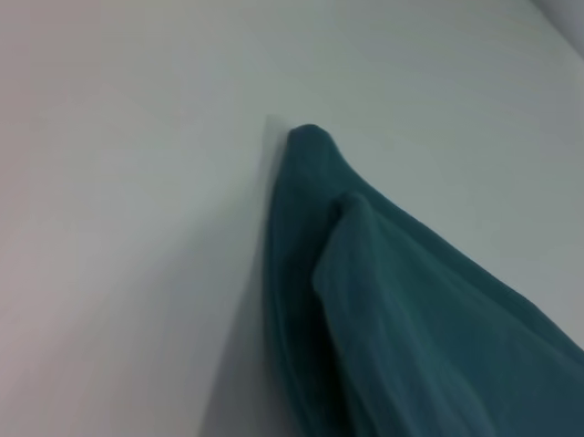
Please estimate how far pixel (555, 336) lies from the table at (91, 214). In centimetres, please. Digits only. -> 28.9
Please report the distance between the lens and the table at (91, 214). In centimetres, please. Digits only. -> 21.7
Which has the larger distance to the camera, pixel (121, 85) or pixel (555, 336)? -> pixel (555, 336)
